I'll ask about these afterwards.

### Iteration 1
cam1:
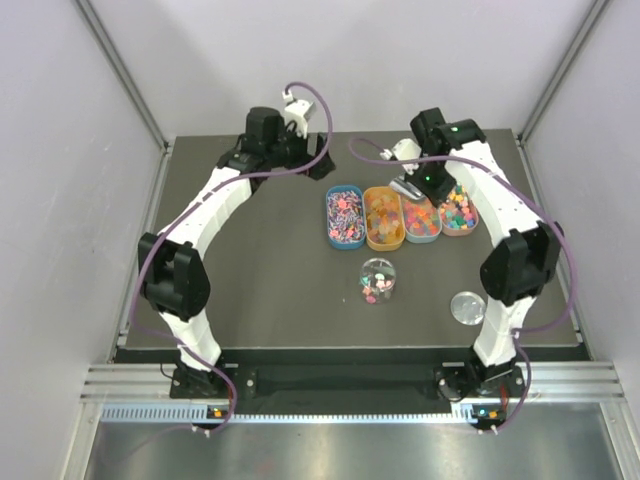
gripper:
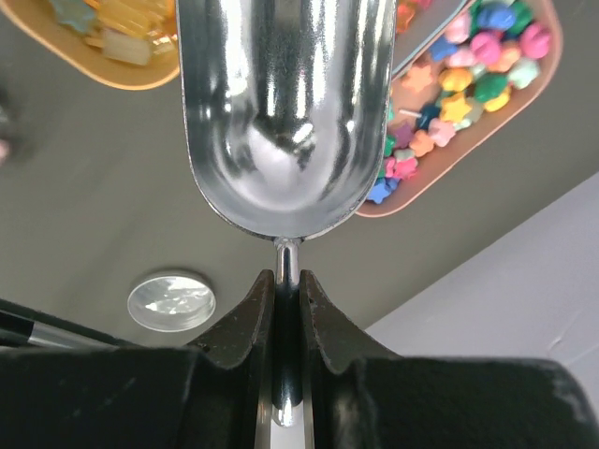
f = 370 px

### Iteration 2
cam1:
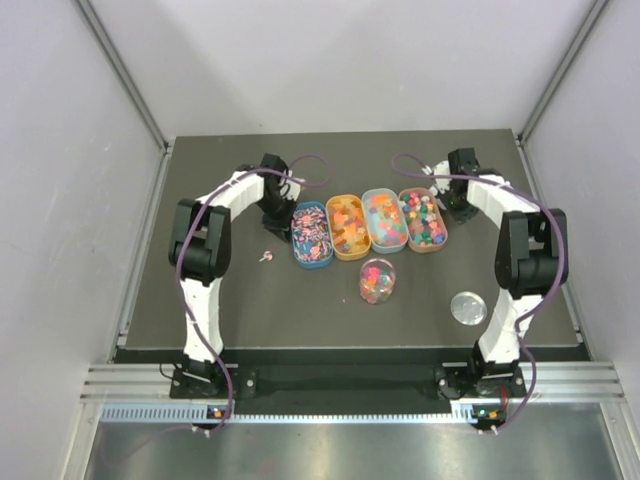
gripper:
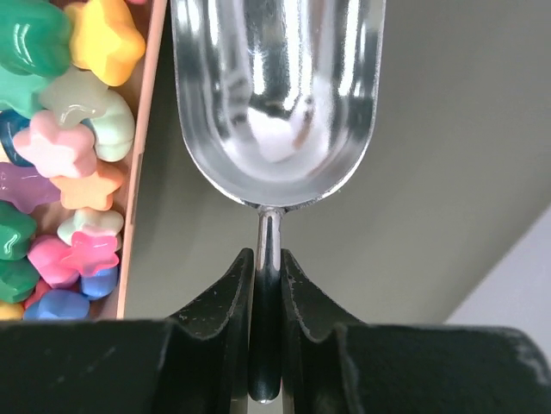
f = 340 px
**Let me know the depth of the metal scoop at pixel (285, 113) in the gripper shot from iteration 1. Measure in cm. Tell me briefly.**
10.1 centimetres from the camera.

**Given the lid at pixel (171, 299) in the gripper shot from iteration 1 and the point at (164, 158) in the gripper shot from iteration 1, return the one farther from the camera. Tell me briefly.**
It would be the lid at pixel (171, 299) in the gripper shot from iteration 1.

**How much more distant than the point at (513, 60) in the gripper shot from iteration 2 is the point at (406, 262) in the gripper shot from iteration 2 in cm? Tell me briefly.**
Around 6.8 centimetres, I think.

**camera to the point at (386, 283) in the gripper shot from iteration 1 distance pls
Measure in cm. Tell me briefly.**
It's 45.4 centimetres away.

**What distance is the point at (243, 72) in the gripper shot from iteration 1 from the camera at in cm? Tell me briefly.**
9.6 centimetres, roughly.

